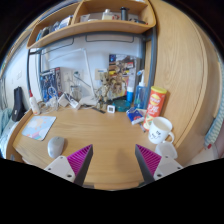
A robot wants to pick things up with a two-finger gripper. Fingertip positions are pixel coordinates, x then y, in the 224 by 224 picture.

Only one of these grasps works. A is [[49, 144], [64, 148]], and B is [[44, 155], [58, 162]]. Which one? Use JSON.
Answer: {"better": "A", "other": "misses"}

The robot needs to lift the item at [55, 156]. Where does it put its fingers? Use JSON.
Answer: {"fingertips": [[46, 148], [62, 154]]}

